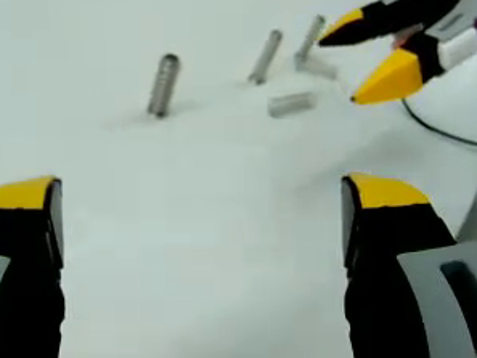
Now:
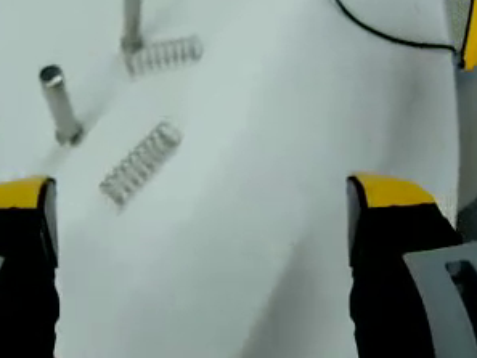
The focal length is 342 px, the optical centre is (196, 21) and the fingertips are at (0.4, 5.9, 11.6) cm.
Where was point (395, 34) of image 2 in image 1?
[451, 132]
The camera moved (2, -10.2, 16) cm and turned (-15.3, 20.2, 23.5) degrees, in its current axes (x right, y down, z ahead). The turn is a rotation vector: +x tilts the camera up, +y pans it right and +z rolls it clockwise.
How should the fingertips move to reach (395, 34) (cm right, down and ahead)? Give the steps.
Same point in image 1: (451, 132)
Lens distortion: too large to triangulate
Depth by eye ≈ 29.1 cm
Right of the camera ≈ 19.3 cm
Down from the camera ≈ 1.2 cm
From the fingertips = (right, down, depth) − fingertips = (19.3, 1.2, 29.1) − (0.4, 5.9, 11.6) = (18.9, -4.7, 17.5) cm
Between the fingers? no
